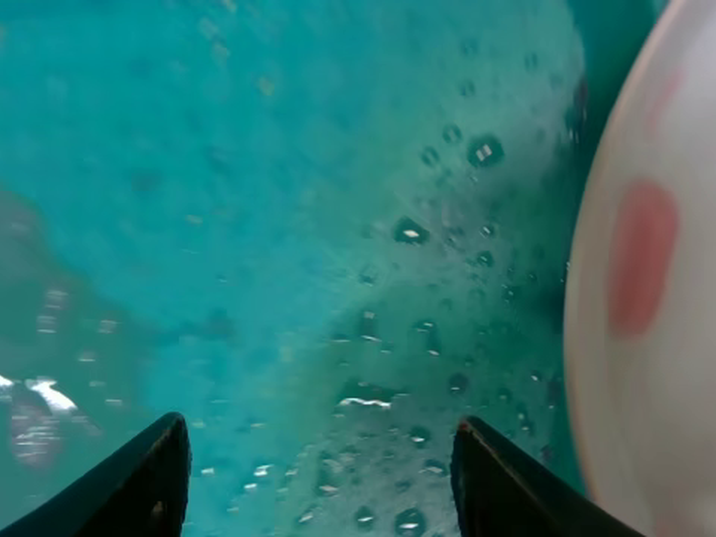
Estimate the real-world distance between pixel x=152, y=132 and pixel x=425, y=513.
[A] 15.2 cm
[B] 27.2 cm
[A]

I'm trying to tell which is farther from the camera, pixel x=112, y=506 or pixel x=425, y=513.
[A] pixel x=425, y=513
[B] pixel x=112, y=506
[A]

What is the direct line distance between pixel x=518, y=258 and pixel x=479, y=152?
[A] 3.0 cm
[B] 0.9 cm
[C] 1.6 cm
[A]

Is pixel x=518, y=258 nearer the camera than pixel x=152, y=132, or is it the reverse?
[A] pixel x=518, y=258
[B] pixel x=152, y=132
[A]

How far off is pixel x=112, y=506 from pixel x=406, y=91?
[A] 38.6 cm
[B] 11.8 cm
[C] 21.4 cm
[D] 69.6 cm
[B]

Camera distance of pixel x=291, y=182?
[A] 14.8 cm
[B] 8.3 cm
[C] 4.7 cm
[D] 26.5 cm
[A]

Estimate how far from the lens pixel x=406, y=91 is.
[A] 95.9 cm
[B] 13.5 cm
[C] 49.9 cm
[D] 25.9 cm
[B]

